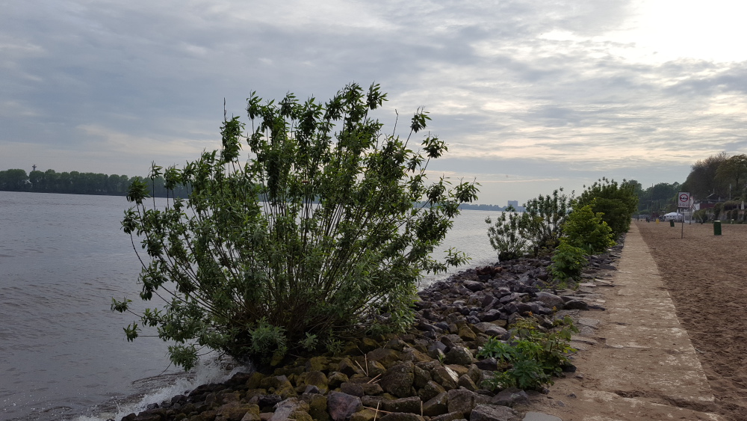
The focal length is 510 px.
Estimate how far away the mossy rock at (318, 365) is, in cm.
520.7
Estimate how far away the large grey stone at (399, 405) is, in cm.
404.3
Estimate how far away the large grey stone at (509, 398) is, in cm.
404.7
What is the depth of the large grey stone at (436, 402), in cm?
399.3
